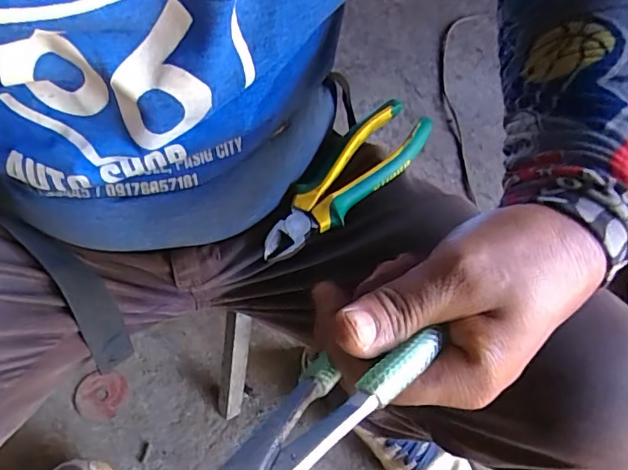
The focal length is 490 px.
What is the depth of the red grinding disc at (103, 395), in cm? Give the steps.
Edges: (73, 394), (127, 394)
Actual span parallel to the image plane ~ 7.7 cm
Span in the image = 127 - 73 = 54 px
Distance from the camera = focal length * actual span / span in the image = 490 * 7.7 / 54 = 69.9 cm
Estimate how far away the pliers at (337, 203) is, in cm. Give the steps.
Edges: (265, 260), (426, 117)
Actual span parallel to the image plane ~ 16.9 cm
Span in the image = sqrt((426 - 265)**2 + (260 - 117)**2) = 215 px
Distance from the camera = focal length * actual span / span in the image = 490 * 16.9 / 215 = 38.5 cm
